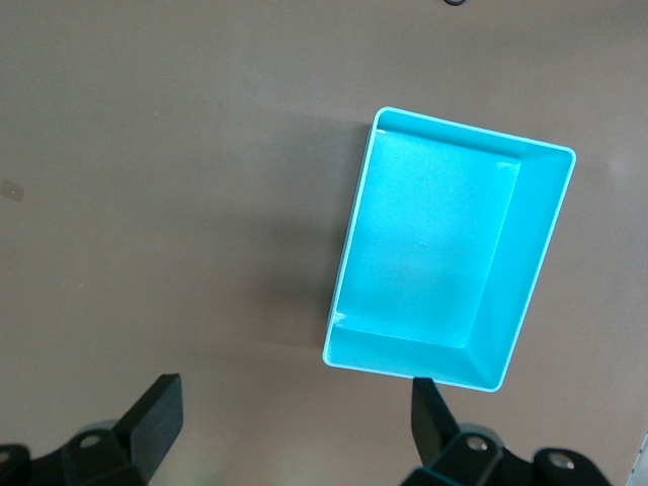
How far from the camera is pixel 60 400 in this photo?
23.71 inches

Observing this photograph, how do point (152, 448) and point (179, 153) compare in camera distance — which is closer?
point (152, 448)

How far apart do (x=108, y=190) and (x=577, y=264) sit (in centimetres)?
68.7

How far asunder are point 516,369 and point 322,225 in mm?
385

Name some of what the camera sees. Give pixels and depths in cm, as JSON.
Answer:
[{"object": "blue box", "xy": [446, 253], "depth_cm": 56.9}]

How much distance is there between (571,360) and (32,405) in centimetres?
84.8

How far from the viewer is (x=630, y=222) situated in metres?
0.572

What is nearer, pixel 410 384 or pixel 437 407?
pixel 437 407

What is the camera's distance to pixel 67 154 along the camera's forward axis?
0.526 meters

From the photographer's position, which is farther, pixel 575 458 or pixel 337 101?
pixel 337 101

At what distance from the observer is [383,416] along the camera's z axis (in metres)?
0.626

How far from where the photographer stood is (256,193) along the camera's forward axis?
0.545 meters

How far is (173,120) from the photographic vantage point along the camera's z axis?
1.711 feet

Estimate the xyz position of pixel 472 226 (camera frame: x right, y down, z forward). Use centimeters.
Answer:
(21.0, -2.6, 56.2)

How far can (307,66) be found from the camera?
51.3 cm

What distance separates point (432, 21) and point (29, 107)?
21.30 inches

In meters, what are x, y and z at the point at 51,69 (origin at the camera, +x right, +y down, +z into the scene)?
(-0.357, -0.227, 0.503)

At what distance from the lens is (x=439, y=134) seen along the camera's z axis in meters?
0.489
